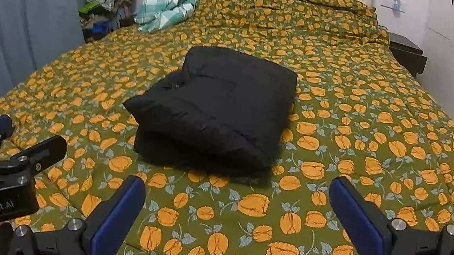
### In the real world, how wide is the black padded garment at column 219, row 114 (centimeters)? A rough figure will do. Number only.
31

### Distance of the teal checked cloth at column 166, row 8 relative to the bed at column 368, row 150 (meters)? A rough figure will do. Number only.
1.46

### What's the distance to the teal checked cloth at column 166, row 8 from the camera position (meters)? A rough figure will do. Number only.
1.39

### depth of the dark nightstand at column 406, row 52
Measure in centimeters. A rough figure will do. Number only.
117

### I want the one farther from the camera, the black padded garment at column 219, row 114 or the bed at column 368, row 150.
bed

